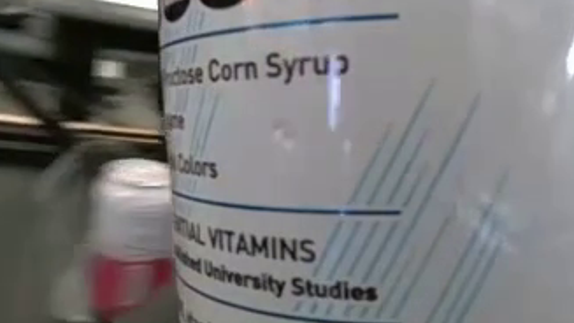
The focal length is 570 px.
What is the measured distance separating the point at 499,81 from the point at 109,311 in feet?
1.552

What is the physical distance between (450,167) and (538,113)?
0.033 feet

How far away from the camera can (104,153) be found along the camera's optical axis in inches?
31.82

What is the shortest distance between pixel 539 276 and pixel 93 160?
803 millimetres

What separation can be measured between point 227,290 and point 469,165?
0.095 ft

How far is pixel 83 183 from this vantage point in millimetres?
773

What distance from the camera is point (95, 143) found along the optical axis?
800mm

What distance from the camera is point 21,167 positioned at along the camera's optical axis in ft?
2.531

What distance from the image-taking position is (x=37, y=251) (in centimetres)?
59.3

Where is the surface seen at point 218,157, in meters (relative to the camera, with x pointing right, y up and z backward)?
(-0.007, 0.000, -0.062)

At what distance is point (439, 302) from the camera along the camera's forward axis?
56mm

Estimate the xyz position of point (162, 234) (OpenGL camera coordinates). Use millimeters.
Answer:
(-100, -59, -467)

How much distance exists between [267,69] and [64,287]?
1.788 ft

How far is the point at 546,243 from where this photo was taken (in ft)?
0.185

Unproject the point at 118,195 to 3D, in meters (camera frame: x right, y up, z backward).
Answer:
(-0.133, -0.027, -0.458)

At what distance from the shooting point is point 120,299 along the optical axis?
0.471m

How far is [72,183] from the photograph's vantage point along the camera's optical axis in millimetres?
766
